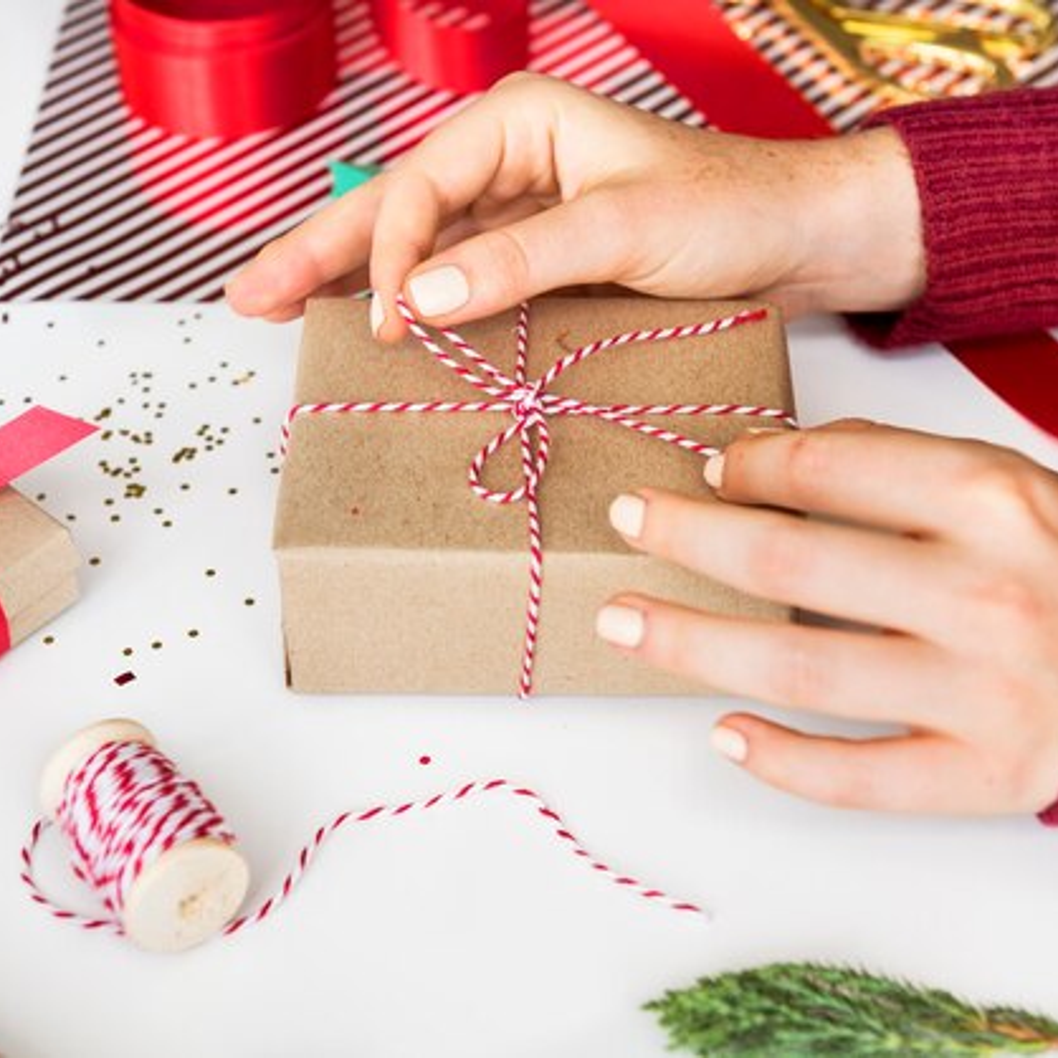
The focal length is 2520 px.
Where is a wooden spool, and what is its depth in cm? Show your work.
Pixel: (175, 874)
Edges: (72, 737), (213, 935)
Span in pixels = √((213 − 72)² + (935 − 737)²) = 243 px
Physical span ≈ 5.2 cm
Distance from the camera = focal length × physical span ÷ span in pixels = 2520 × 5.2 ÷ 243 = 53.9 cm
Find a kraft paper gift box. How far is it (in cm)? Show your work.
Pixel: (469, 553)
Edges: (282, 603), (783, 360)
Span in pixels = √((783 − 282)² + (603 − 360)²) = 557 px
Physical span ≈ 12.8 cm
Distance from the camera = focal length × physical span ÷ span in pixels = 2520 × 12.8 ÷ 557 = 57.9 cm
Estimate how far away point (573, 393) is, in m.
0.599
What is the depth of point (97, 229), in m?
0.715
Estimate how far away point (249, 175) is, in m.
0.737
